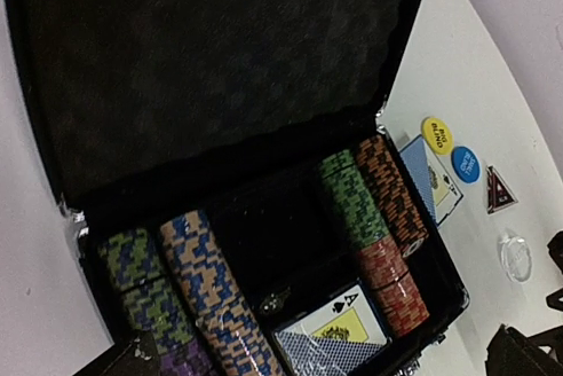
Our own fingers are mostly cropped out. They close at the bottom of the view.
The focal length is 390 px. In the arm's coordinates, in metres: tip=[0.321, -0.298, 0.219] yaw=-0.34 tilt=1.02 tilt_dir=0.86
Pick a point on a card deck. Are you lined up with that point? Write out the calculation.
Card deck: at (324, 342)
Going straight down, the gripper lands at: (191, 342)
Error right in the image ~ 0.107 m
Error up in the image ~ 0.005 m
Image right, in the arm's axes = (cos(yaw), sin(yaw)) = (cos(-0.34), sin(-0.34)) = (0.943, -0.333)
Image up, in the arm's axes = (-sin(yaw), cos(yaw)) = (0.333, 0.943)
Move = error right * image right + error up * image up = 0.107 * (0.943, -0.333) + 0.005 * (0.333, 0.943) = (0.103, -0.031) m
Goal = tip + move = (0.321, -0.298) + (0.103, -0.031) = (0.424, -0.329) m
Distance to move = sqrt(0.103**2 + (-0.031)**2) = 0.108 m
Lined up (within 0.02 m)? 0.108 >= 0.02, so no
